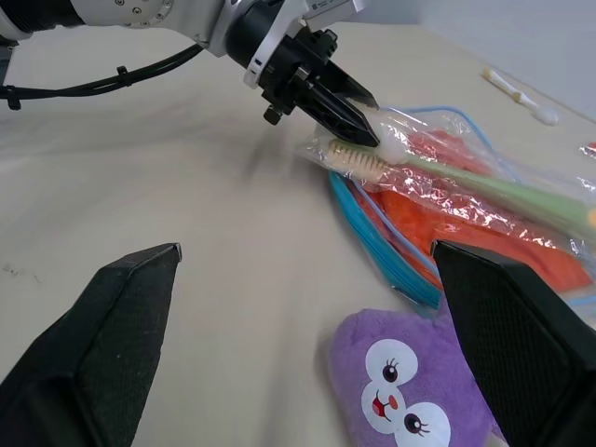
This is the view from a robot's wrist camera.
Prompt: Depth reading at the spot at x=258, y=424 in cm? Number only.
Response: 18.7

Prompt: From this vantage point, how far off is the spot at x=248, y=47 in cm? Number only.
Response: 25.6

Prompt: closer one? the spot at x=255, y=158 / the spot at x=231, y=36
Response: spot at x=231, y=36

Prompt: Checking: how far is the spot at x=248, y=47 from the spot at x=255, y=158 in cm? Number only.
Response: 11.5

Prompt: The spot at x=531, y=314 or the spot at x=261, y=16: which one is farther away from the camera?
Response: spot at x=261, y=16

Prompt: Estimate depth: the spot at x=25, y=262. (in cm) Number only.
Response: 23.7

